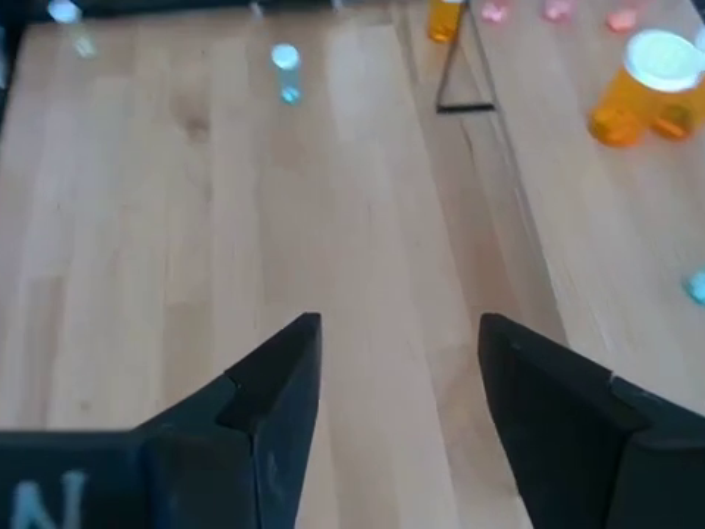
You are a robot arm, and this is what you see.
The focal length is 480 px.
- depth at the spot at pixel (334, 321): 43.6 centimetres
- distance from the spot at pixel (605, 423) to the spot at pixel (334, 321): 37.8 centimetres
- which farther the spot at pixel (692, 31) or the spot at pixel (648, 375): the spot at pixel (692, 31)
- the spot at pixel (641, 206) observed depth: 32.4 centimetres
